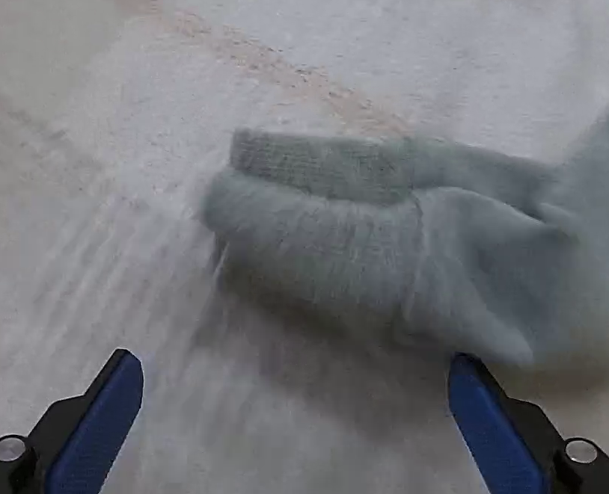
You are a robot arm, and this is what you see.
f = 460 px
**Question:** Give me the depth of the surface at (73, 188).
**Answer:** 12.0 cm

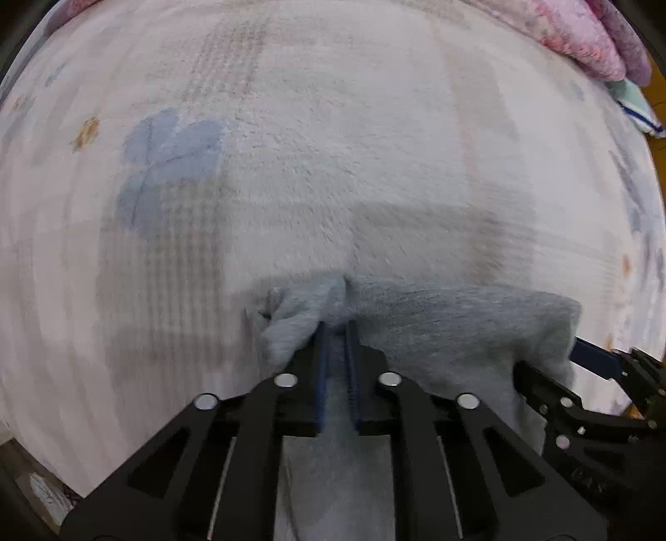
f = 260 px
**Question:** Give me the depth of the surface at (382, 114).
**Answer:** 15.5 cm

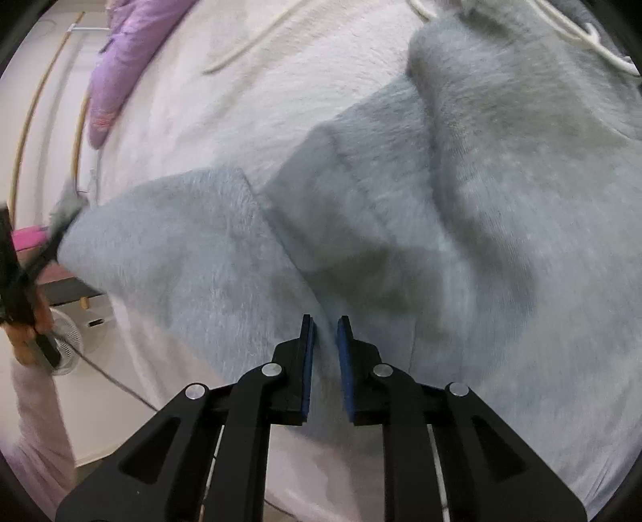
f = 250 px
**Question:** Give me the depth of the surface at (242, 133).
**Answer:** 14.7 cm

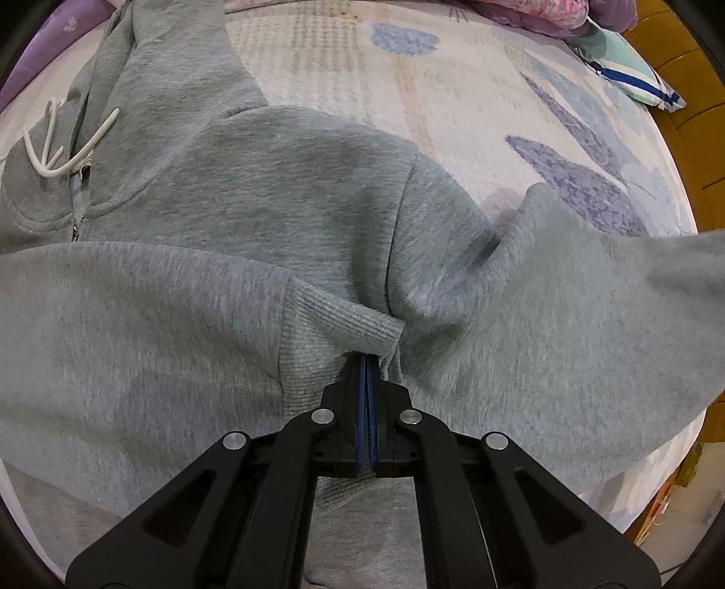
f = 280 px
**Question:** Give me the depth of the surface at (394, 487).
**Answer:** 10.7 cm

